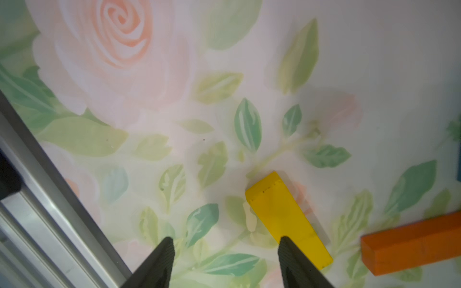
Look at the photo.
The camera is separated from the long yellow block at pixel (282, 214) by 130 mm.
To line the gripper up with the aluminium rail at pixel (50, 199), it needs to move 147 mm to the left.
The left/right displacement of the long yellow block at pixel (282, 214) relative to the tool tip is 43 mm to the right.
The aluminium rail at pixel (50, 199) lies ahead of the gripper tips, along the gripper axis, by 37 mm.
